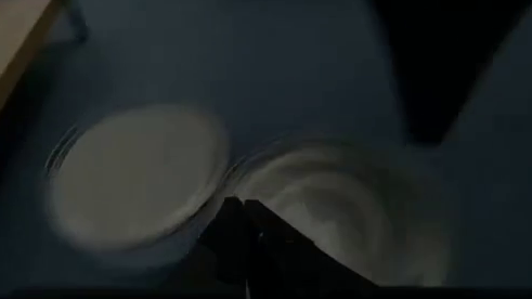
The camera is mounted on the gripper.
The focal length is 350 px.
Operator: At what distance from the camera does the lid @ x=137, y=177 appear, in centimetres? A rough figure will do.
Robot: 15
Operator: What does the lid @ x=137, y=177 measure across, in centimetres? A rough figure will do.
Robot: 8
